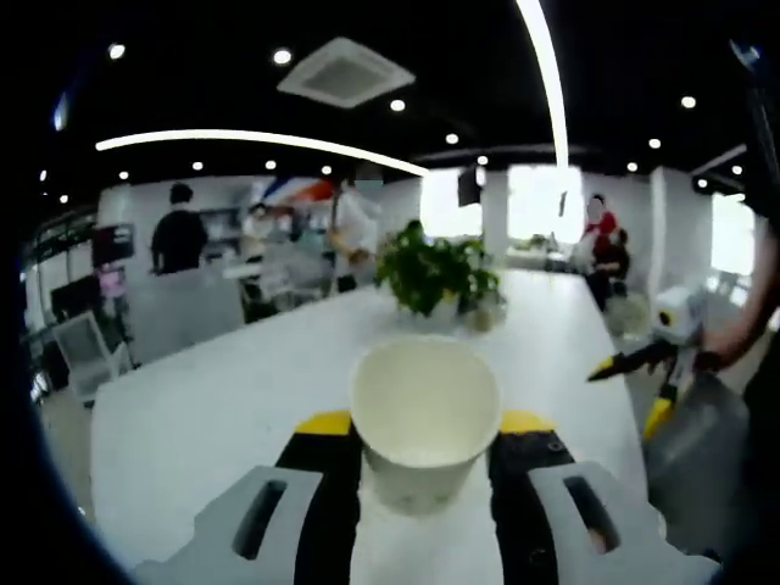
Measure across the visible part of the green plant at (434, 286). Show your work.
Physical size: about 23.8 cm
Edges: (426, 316), (448, 240)
Apparent size = sqrt((448 - 426)^2 + (316 - 240)^2) = 79 px
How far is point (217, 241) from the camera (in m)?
3.466
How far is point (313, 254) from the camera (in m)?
2.586
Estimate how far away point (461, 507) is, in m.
0.244
